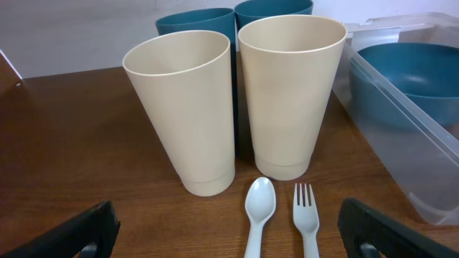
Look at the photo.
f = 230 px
Question: Must the jaws be moved left so they line up with the white plastic fork?
Answer: no

Question: Which is nearer to the fingers' tips: the white plastic spoon or the container seen at (414, 146)?
Answer: the white plastic spoon

Question: Robot self-check: advance 4.6 centimetres in gripper direction; still short of the white plastic fork?
Answer: yes

